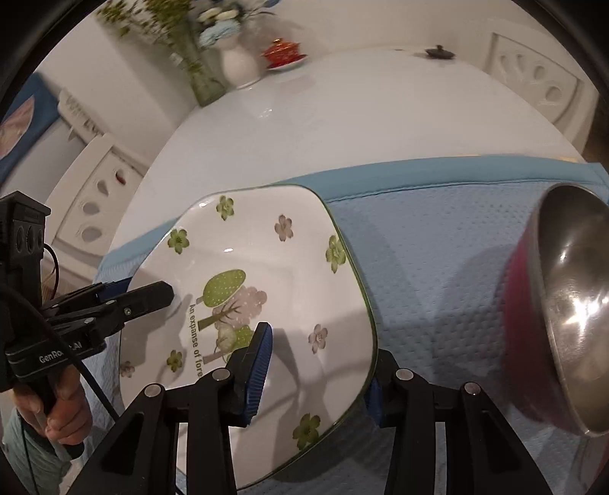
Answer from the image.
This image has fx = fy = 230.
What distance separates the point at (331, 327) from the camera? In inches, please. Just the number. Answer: 4.1
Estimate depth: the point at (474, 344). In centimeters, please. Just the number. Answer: 9.4
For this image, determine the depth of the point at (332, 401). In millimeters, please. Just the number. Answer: 82
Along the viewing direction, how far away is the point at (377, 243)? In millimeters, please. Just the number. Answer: 137
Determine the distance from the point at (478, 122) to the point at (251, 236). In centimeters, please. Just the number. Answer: 27.8
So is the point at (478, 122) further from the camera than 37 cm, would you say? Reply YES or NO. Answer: NO
